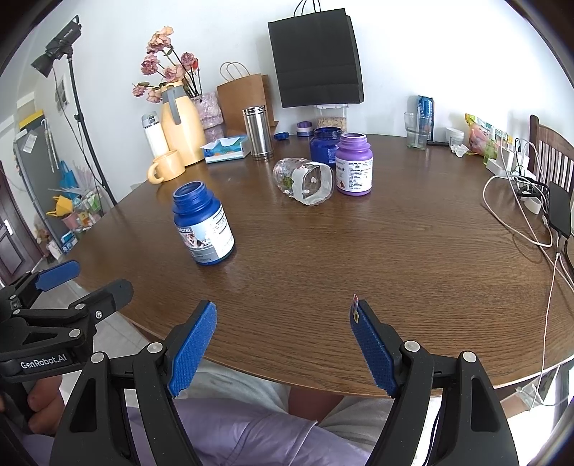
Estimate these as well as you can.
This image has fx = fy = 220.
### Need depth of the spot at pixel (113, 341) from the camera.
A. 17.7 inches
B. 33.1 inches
B

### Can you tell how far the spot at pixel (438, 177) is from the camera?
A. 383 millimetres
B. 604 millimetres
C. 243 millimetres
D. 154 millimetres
A

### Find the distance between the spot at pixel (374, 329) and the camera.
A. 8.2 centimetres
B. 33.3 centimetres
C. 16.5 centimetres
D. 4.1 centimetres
A

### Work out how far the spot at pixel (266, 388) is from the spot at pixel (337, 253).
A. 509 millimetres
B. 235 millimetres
B

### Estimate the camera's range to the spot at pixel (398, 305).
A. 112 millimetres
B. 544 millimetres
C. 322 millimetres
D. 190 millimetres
D

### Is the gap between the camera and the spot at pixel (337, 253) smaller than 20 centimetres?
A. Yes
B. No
B

